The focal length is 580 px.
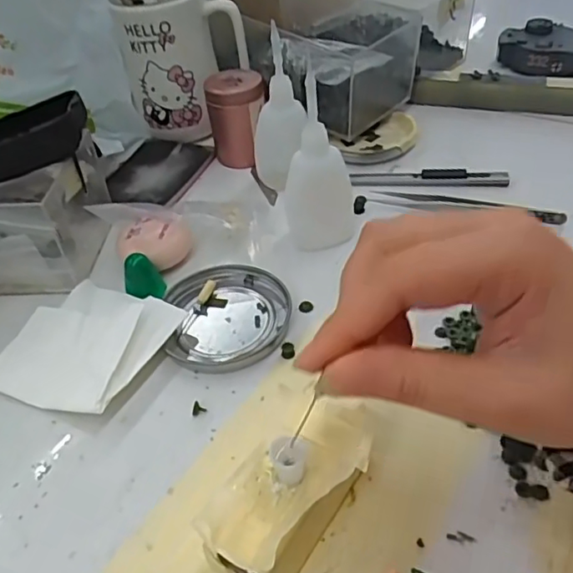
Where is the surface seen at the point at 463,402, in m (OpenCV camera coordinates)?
(0.055, 0.036, 0.182)

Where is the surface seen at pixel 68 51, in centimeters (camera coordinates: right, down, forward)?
(-18.6, -20.0, 49.6)

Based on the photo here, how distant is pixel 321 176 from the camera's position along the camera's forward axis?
363 millimetres

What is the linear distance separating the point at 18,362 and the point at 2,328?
40 millimetres

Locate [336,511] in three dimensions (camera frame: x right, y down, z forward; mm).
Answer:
(22, 98, 254)

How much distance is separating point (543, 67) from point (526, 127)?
3.13 inches

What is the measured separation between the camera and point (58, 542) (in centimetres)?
25.8

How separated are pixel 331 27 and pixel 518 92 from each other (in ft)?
0.705

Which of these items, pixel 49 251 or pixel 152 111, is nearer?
pixel 49 251

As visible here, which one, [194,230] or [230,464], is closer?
[230,464]

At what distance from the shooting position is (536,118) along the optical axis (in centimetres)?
48.7

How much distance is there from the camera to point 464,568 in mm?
233

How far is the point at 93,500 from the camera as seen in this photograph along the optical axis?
27.0 cm

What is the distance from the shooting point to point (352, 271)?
19.6cm

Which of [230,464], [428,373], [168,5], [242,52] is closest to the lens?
[428,373]

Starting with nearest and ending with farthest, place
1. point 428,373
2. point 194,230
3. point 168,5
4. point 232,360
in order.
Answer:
1. point 428,373
2. point 232,360
3. point 194,230
4. point 168,5

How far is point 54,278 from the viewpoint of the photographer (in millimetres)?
369

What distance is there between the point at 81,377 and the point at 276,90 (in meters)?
0.232

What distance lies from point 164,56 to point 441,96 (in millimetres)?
237

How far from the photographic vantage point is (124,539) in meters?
0.255

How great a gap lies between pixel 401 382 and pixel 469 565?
0.341 ft

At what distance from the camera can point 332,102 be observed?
46.6cm

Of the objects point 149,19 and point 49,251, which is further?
point 149,19
